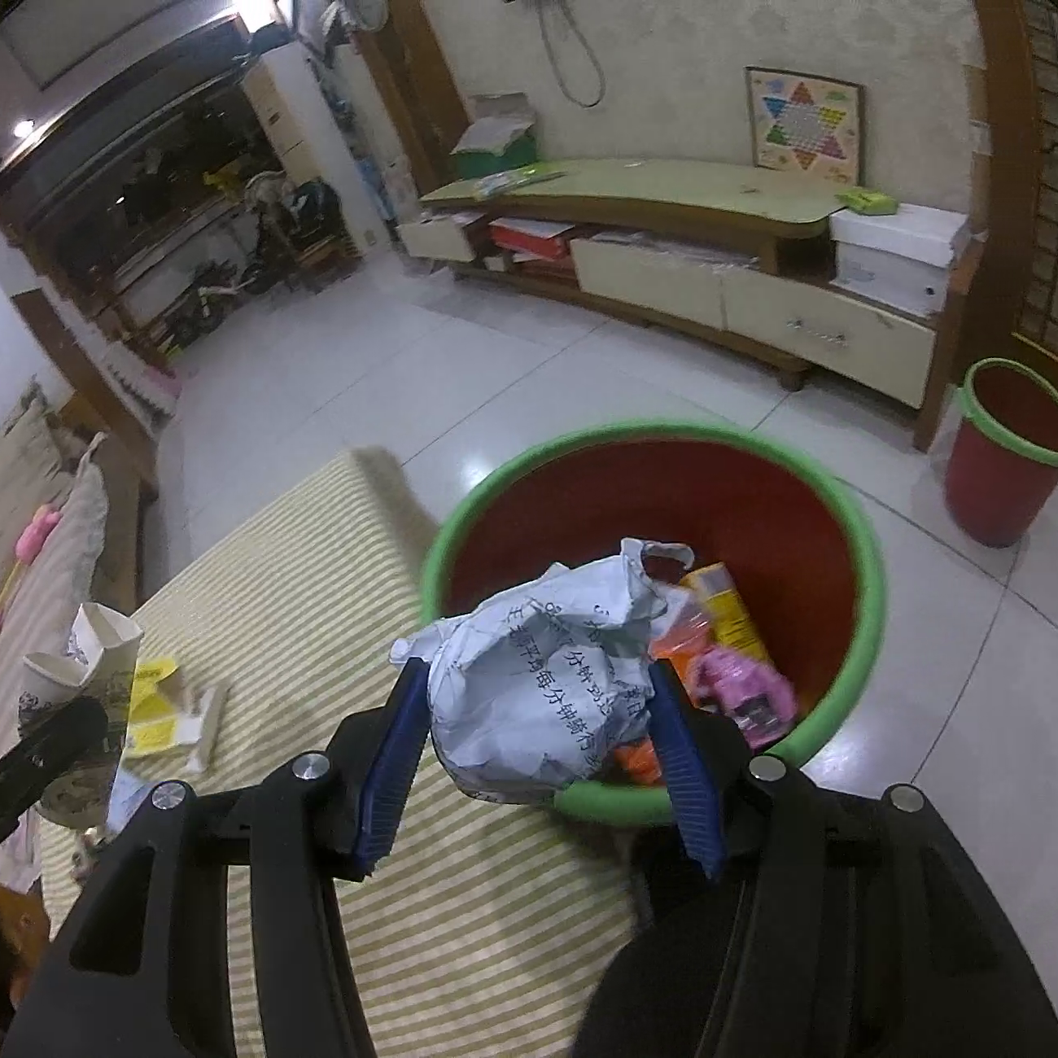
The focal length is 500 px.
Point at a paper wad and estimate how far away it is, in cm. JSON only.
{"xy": [549, 684], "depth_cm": 10.2}
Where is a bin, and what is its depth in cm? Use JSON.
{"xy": [873, 602], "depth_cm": 19.6}
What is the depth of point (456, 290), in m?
1.815
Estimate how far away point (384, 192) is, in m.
2.417
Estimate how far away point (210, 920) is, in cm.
4.7
